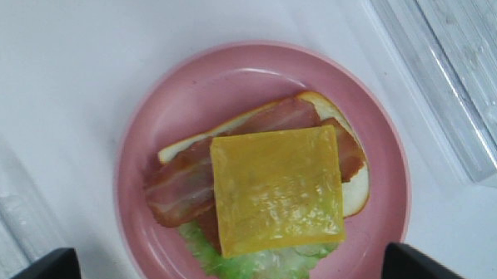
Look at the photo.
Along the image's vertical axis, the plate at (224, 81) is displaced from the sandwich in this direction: up.
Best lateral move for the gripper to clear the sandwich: left.
